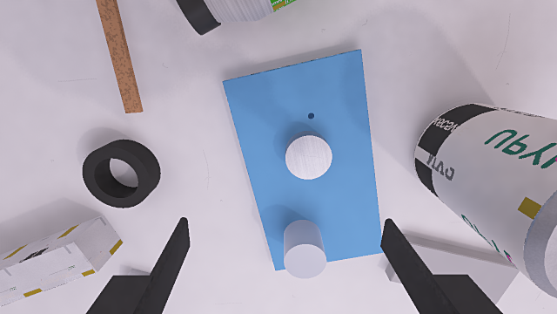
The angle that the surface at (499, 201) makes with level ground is 90 degrees.
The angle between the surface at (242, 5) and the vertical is 40 degrees.
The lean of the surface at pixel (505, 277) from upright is 90 degrees.
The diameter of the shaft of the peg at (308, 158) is 3cm.
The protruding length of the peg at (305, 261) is 3cm.
